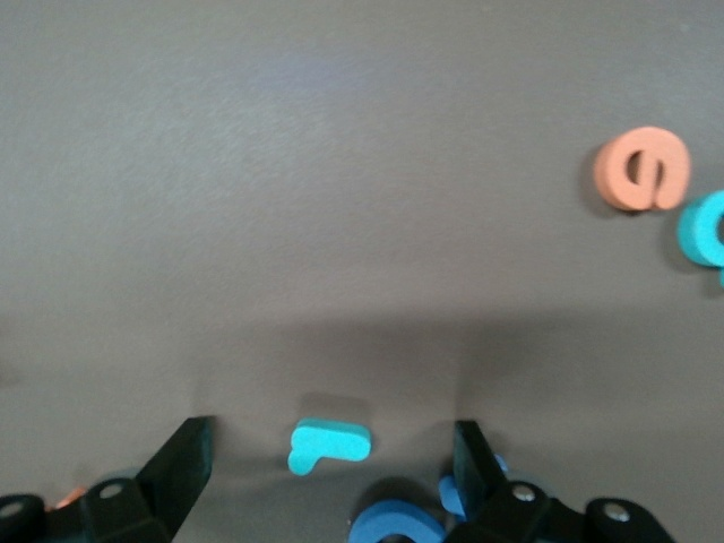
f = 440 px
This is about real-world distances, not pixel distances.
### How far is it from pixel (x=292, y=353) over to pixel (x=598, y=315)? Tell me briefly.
About 4.1 in apart.

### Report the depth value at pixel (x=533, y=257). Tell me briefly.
Roughly 5.7 in.

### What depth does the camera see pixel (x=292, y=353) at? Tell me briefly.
Around 5.8 in.

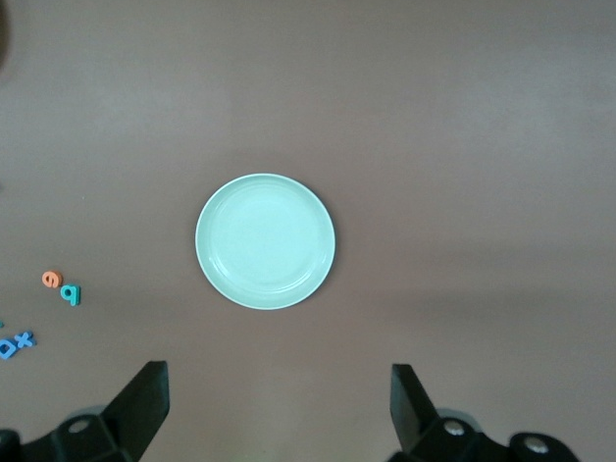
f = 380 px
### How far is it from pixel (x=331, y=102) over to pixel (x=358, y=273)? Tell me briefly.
About 9.7 in apart.

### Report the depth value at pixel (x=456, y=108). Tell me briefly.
Roughly 20.5 in.

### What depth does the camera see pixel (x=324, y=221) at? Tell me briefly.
Around 21.0 in.

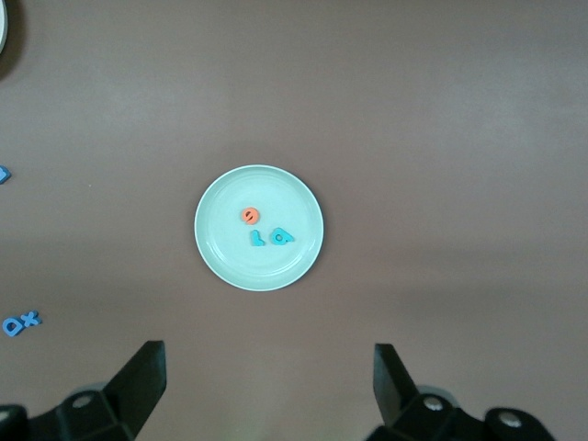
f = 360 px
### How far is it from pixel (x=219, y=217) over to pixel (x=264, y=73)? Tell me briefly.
About 9.0 in apart.

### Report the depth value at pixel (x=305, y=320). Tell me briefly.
Roughly 23.4 in.

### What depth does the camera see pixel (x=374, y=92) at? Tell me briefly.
Around 21.0 in.

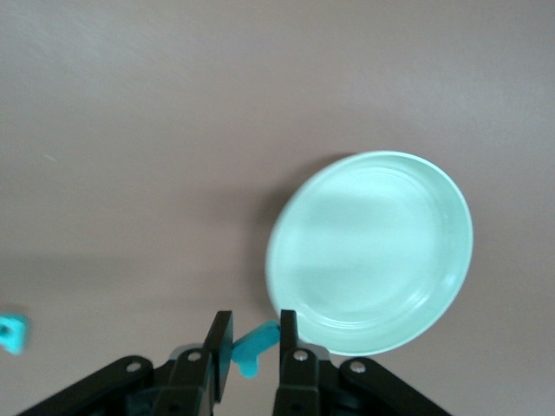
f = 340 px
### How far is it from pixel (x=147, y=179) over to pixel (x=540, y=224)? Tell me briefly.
About 15.9 in apart.

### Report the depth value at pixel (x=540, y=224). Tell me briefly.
Roughly 14.2 in.

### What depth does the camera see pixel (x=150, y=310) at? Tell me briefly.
Around 12.0 in.

